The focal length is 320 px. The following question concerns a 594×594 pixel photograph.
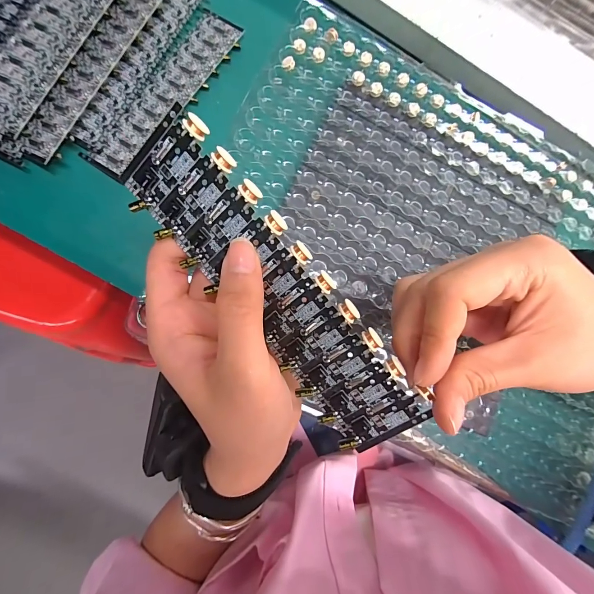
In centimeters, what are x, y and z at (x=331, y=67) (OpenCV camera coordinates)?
(2.8, -19.0, 26.4)

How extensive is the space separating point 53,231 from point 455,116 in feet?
1.114

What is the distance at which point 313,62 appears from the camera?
262 millimetres

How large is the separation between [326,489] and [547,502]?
0.612ft

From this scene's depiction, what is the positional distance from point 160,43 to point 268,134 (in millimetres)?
118

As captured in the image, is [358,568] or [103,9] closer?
[358,568]

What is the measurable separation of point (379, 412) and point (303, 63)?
0.270 meters

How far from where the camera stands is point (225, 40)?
0.265 meters

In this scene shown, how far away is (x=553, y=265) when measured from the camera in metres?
0.125

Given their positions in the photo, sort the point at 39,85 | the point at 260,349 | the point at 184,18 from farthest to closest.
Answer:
1. the point at 184,18
2. the point at 39,85
3. the point at 260,349

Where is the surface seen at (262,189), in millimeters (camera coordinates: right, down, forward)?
(-25, -81, 239)

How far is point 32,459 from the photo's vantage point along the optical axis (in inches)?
33.68

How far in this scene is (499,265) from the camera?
12.6cm

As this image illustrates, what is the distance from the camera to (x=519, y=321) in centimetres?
13.5

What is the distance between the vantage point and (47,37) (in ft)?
0.750

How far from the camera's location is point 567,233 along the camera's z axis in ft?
0.947

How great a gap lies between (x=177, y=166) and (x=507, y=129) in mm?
299

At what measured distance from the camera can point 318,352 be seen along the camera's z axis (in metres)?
0.143

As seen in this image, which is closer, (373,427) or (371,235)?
(373,427)

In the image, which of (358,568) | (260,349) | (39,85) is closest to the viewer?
(260,349)

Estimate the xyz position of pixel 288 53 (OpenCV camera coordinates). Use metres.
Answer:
(-0.007, -0.196, 0.257)

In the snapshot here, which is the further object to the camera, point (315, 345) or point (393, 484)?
point (393, 484)

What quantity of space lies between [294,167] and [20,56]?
0.679 ft
